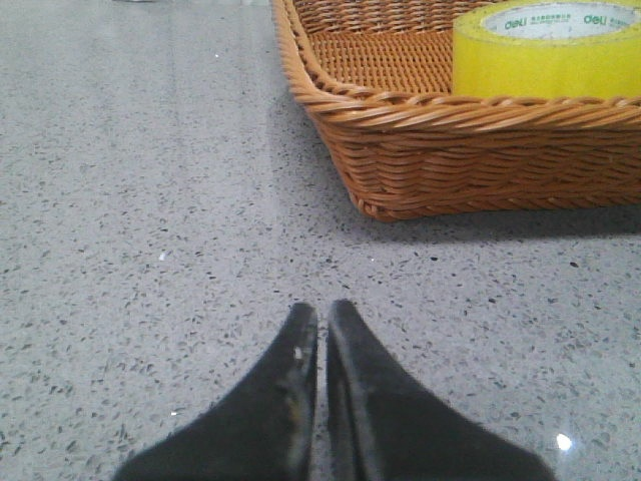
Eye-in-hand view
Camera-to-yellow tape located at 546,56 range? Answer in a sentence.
The yellow tape located at 546,56 is at a depth of 24.0cm.
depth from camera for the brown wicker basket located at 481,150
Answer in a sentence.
The brown wicker basket located at 481,150 is at a depth of 19.3cm.
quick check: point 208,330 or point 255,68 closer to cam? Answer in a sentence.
Measured from the camera, the closer of point 208,330 and point 255,68 is point 208,330.
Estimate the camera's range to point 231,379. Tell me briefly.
In camera coordinates, point 231,379 has a depth of 15.6cm.
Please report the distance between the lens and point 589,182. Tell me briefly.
The camera is separated from point 589,182 by 22.1cm.
